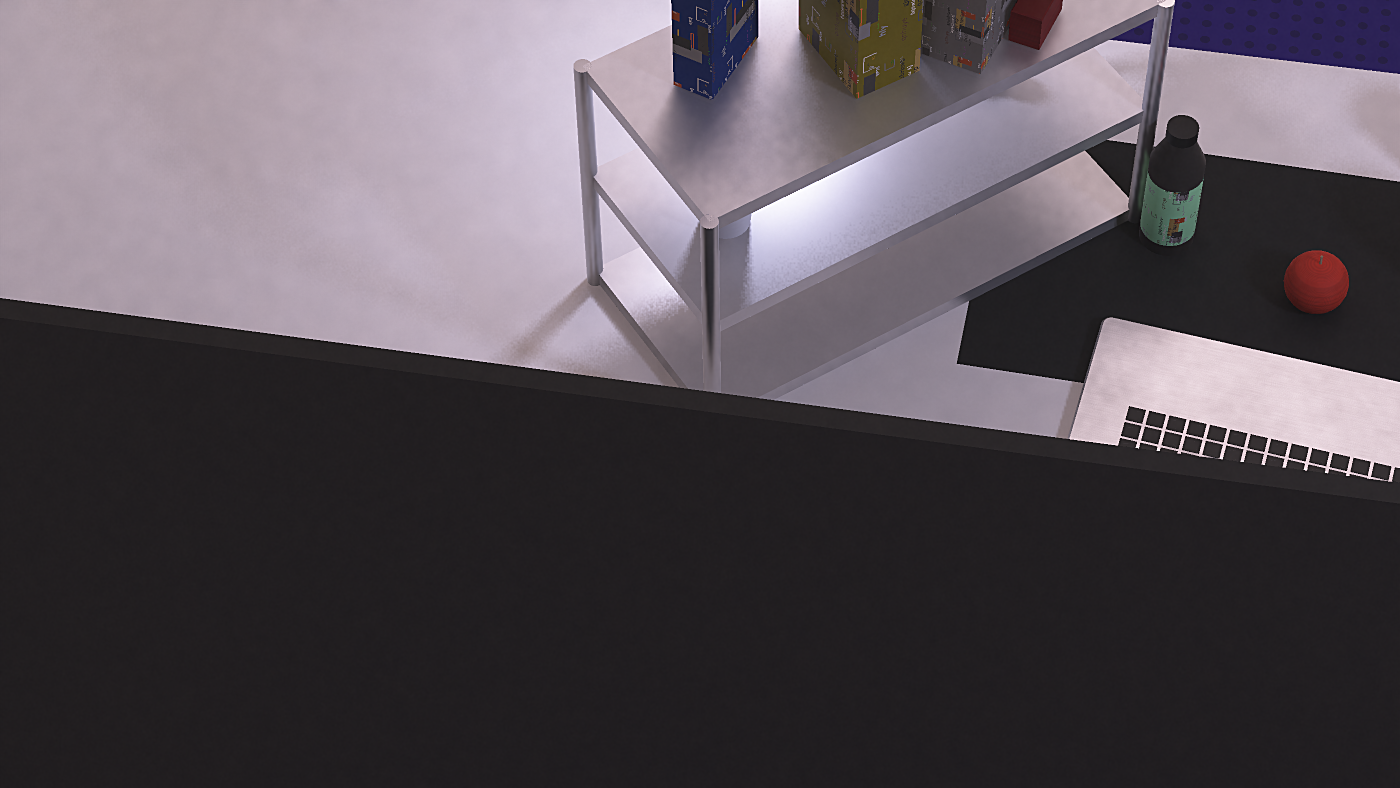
So is the bottle at 1173,189 further from the camera than 1 metre, would you say? Answer: Yes
So is the spot at pixel 1010,71 further from the camera than 2.2 metres, would you say? Answer: Yes
So is the spot at pixel 662,11 further from the camera than 1 metre, would you say? Answer: Yes
So is the spot at pixel 769,382 further from the camera than 2 metres, would you say? Answer: Yes
